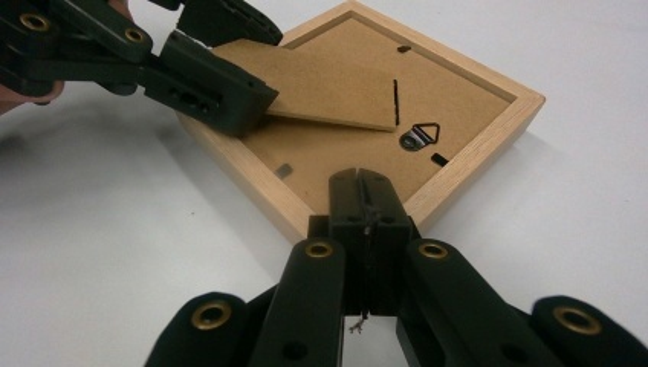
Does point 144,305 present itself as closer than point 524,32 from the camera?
Yes

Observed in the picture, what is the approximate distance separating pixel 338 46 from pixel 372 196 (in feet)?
0.375

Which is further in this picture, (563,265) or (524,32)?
(524,32)

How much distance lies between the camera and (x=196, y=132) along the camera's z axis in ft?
0.469

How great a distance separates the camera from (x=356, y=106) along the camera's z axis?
13.6 centimetres

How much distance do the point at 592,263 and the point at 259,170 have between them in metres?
0.134

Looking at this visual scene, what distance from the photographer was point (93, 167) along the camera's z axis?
6.48 inches

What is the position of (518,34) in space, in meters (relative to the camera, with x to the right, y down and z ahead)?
(0.129, -0.099, 0.217)

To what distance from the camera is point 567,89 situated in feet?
0.611

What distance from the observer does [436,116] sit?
13.9cm

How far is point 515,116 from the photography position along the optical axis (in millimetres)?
133

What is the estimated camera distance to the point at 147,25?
0.764ft

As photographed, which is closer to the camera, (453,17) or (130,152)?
(130,152)

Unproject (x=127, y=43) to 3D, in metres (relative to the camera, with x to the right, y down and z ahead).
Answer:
(-0.054, -0.039, 0.092)

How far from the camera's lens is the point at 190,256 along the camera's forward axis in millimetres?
137

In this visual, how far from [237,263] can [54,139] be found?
0.130 metres

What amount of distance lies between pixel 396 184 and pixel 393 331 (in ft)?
0.173
